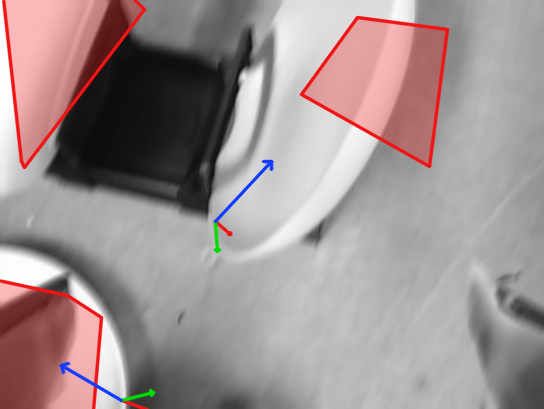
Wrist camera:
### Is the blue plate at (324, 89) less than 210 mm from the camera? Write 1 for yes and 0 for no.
0

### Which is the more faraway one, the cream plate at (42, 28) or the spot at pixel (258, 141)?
the spot at pixel (258, 141)

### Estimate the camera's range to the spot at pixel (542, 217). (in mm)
397 mm

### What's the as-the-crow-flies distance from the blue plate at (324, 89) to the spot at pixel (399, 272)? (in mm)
133 mm

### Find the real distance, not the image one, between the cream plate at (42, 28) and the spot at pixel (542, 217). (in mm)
324 mm

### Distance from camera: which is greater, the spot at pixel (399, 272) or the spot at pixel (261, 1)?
the spot at pixel (261, 1)

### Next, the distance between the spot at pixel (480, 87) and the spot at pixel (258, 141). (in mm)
166 mm

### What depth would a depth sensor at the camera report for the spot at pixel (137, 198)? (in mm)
420 mm

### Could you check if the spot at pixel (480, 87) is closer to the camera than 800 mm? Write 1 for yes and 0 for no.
1

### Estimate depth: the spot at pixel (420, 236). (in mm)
399 mm

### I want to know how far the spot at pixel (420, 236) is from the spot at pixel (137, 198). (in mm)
198 mm

